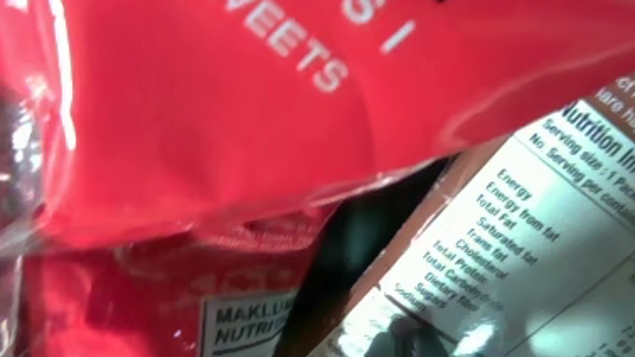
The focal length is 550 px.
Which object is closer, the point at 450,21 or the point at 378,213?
the point at 450,21

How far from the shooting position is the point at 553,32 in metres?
0.04

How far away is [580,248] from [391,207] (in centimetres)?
3.2

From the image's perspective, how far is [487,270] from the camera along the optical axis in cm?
7.9

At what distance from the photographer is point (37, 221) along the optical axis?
0.06 metres

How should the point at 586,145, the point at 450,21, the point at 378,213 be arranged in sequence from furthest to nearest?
the point at 378,213
the point at 586,145
the point at 450,21

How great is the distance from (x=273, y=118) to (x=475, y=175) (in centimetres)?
3.5

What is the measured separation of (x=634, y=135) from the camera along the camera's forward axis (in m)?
0.07

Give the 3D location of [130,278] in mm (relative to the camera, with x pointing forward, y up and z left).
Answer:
(73, -13, 23)

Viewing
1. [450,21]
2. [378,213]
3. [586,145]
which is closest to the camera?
[450,21]

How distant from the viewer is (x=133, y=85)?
0.05m

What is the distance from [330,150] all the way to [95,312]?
1.52 inches

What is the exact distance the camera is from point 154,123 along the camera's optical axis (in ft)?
0.17

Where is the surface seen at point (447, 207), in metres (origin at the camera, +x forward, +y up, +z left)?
(0.078, -0.004, -0.019)

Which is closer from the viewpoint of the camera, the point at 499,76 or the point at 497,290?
the point at 499,76

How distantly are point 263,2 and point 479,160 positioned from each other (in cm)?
4.0

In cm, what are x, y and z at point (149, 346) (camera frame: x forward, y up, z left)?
(7.8, -2.3, 2.2)

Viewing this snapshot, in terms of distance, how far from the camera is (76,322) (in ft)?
0.23

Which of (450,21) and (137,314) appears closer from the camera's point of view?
(450,21)

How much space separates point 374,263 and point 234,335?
0.03m

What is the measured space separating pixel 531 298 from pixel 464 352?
0.68 inches

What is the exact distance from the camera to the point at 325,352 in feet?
0.33

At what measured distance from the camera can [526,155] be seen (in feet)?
0.23
